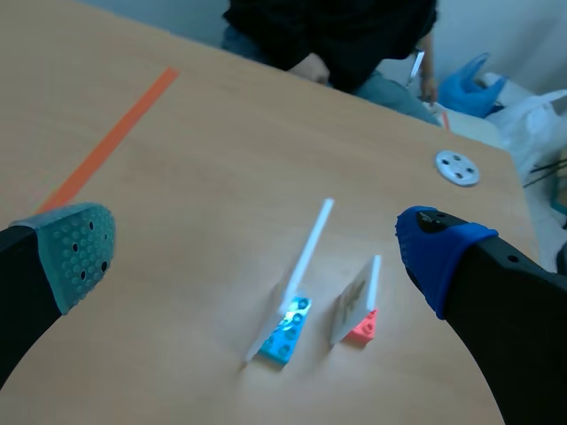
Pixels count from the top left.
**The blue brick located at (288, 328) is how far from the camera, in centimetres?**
32.8 centimetres

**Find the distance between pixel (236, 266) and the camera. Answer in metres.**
0.369 metres

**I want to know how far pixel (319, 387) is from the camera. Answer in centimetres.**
31.7 centimetres

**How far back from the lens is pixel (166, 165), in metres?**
0.423 metres

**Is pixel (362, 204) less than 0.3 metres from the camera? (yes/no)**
No

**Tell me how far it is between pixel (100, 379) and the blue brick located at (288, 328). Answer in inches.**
6.5 inches

